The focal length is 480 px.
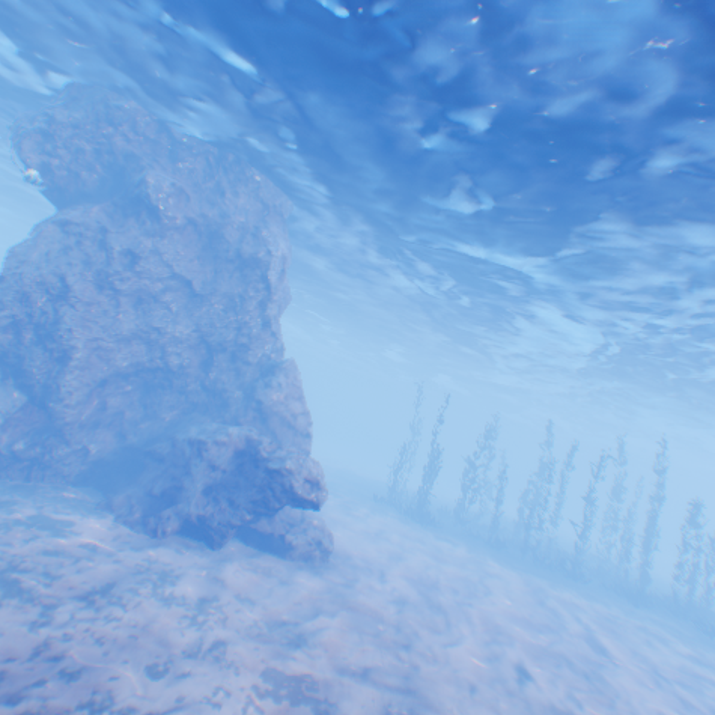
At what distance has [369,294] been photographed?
33.1m

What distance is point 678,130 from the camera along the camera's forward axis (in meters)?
9.93

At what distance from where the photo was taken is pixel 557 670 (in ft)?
41.8

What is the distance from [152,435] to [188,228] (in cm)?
736

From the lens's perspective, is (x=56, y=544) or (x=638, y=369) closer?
(x=56, y=544)

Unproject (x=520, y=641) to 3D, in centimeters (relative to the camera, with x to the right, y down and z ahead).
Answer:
(463, 787, 1399)

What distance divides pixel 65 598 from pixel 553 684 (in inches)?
419

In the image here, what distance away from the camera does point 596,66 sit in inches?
358

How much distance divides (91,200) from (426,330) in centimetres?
2588

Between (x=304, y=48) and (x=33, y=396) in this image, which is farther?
(x=33, y=396)

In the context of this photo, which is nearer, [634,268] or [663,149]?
[663,149]

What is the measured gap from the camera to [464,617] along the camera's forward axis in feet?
47.9

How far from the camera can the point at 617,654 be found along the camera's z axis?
1550 cm

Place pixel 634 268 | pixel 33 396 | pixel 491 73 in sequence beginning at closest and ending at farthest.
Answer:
1. pixel 491 73
2. pixel 33 396
3. pixel 634 268

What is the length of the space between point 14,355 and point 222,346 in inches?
233

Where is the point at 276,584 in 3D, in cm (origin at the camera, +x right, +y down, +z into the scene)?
(-195, 559, 1290)

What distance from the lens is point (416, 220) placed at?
19137 millimetres

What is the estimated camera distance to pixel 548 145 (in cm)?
1194

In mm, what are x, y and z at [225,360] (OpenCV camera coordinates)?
(-4754, -8, 18211)

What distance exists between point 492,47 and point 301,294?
31.5 meters

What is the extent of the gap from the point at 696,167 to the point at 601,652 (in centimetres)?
1438

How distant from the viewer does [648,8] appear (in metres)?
7.54

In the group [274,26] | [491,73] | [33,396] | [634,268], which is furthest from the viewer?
[634,268]
